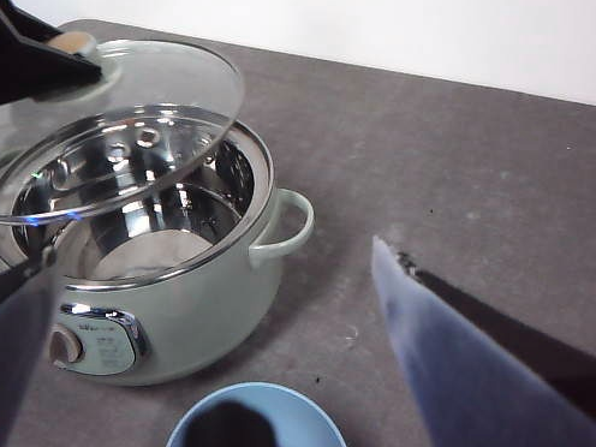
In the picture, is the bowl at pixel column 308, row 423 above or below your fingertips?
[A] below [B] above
A

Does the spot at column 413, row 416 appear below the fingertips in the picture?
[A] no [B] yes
B

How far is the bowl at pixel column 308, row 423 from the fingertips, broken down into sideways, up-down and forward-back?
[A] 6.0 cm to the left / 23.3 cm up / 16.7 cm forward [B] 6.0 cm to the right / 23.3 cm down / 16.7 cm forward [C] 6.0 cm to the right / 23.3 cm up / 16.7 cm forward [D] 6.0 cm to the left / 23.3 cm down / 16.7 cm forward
B

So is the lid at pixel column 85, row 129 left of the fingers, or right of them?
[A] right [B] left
B

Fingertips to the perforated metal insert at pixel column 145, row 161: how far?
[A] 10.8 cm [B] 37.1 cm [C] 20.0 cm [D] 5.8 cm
B

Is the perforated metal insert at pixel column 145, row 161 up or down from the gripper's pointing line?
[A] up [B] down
B

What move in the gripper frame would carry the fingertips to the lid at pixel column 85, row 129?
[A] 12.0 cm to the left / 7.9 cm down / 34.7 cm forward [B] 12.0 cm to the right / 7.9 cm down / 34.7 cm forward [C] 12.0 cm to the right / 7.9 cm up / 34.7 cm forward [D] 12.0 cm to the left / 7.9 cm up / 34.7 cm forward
A

